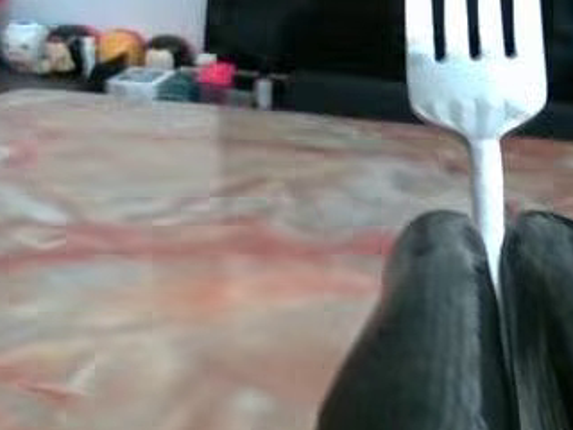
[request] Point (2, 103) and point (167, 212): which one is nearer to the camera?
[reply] point (167, 212)
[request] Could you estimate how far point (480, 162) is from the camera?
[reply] 112 mm
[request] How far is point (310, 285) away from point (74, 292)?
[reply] 124 mm
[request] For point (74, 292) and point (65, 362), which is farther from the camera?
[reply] point (74, 292)
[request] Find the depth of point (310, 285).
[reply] 406 mm
